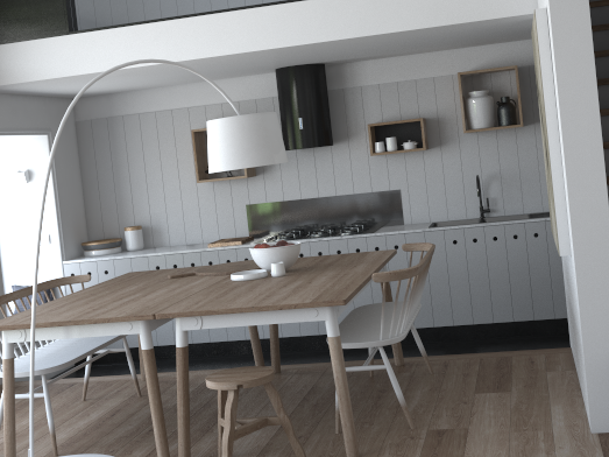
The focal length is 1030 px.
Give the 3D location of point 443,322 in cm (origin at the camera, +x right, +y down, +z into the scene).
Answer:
(108, 73, 808)

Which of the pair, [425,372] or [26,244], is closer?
[425,372]

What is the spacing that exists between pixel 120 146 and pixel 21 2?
216 cm

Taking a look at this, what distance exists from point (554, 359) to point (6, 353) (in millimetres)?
3305

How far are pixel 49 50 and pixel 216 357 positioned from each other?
9.37ft

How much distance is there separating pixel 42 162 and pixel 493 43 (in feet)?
12.7

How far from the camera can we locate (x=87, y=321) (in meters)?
5.03

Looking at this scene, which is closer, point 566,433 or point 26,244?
point 566,433

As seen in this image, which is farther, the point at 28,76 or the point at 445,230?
the point at 445,230

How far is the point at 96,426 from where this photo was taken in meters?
6.00

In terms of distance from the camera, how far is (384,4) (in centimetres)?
662

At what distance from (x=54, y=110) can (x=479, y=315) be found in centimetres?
395

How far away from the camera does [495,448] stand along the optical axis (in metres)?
4.79

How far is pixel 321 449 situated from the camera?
16.6ft

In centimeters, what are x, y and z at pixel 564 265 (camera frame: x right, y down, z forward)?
(162, 23, 647)

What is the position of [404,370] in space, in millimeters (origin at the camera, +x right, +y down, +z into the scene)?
(637, 897, 6600)

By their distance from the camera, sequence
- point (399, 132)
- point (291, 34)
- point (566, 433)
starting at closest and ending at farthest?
point (566, 433), point (291, 34), point (399, 132)

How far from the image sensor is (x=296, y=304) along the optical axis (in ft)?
15.8

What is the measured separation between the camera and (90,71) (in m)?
7.07

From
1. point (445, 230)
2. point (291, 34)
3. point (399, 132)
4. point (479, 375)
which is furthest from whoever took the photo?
point (399, 132)

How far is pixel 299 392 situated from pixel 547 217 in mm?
2675

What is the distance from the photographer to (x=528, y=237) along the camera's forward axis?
7.88 metres

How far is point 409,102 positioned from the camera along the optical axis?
28.0 feet
